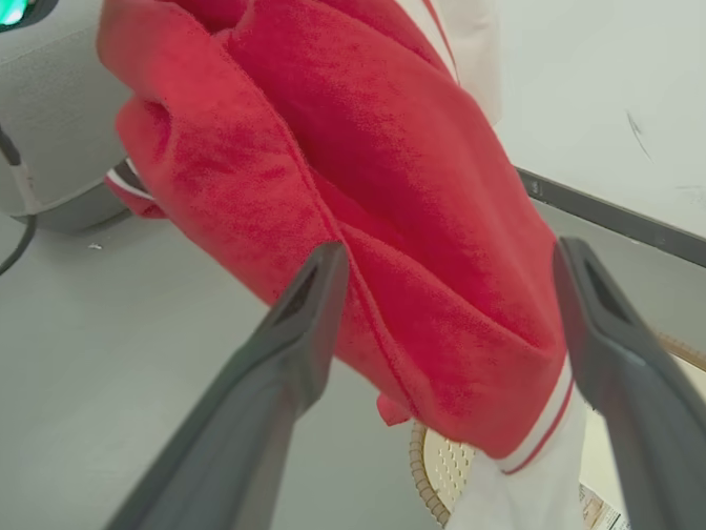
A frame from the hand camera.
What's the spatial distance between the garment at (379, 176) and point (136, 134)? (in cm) 6.3
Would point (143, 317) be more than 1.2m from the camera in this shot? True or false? False
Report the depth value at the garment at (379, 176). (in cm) 14.0
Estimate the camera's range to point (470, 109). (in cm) 14.6
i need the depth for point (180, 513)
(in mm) 66
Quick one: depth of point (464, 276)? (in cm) 14.6
